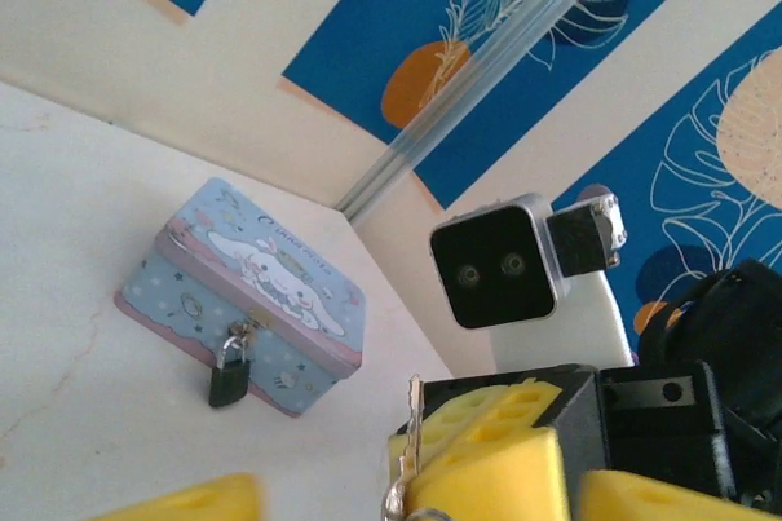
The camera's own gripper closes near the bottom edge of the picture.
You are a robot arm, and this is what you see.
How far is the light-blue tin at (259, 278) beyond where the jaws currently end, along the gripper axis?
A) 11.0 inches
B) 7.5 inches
A)

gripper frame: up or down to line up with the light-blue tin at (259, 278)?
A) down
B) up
A)

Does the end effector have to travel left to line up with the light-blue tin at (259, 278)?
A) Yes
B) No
A)

